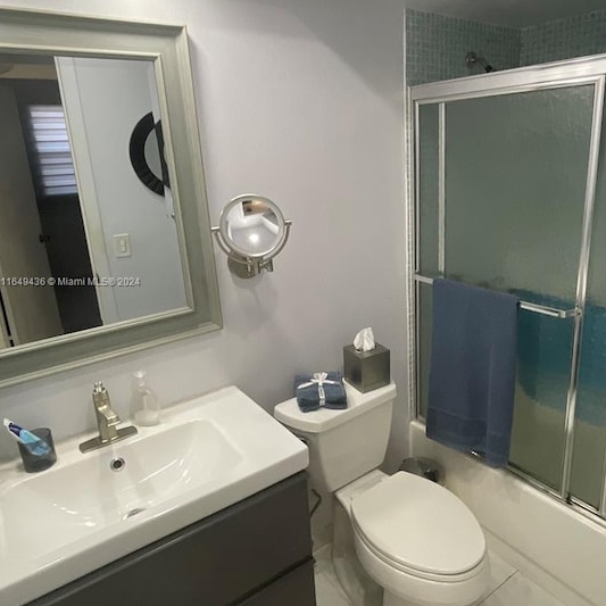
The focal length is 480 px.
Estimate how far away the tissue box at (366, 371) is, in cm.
170.7
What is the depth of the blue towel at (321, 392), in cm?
157.1
